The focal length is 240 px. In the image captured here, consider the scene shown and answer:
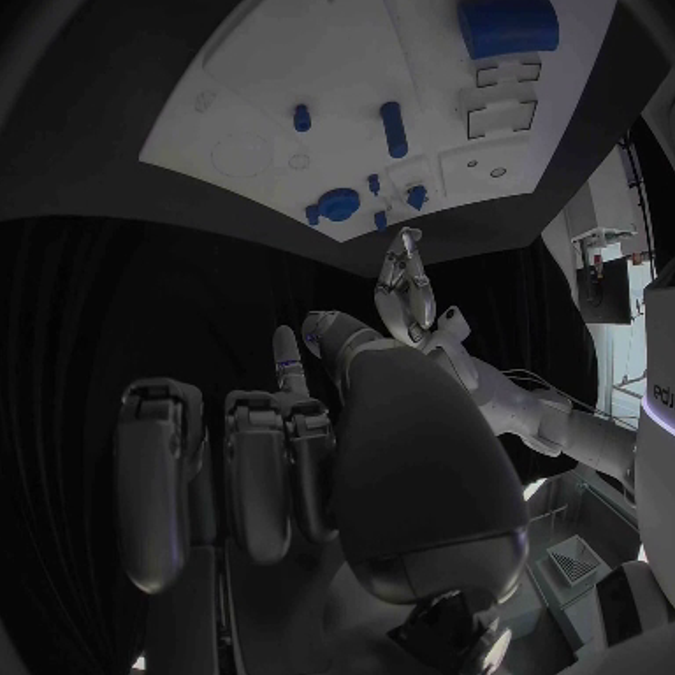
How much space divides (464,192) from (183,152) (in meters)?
0.43

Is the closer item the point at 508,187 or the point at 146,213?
the point at 146,213

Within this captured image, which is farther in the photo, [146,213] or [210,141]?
[146,213]

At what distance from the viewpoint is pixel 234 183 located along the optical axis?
0.27 m

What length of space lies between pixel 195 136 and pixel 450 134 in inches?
10.93

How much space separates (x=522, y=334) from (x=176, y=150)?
98.98 inches

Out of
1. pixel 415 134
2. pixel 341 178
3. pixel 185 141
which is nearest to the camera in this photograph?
pixel 185 141

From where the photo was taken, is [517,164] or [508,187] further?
[508,187]

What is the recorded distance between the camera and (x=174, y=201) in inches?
10.03

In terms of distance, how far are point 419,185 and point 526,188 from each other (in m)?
0.23

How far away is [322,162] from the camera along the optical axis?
10.58 inches

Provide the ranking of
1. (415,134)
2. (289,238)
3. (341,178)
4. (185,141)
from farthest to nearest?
1. (289,238)
2. (341,178)
3. (415,134)
4. (185,141)

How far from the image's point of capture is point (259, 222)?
0.39 m

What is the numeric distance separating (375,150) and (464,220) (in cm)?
38.6

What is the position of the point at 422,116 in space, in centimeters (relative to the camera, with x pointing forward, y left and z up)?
(20.9, -8.9, 19.3)

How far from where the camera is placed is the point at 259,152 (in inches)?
8.92

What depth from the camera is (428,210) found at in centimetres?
44.9

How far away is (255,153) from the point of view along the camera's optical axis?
0.23 meters

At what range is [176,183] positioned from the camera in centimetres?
22.9

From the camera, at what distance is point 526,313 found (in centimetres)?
180.6

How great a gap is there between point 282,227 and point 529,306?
234.0cm

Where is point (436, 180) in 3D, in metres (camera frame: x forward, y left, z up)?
(0.338, -0.157, 0.207)

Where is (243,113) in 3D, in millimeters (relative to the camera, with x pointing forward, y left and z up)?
(172, 84, 163)
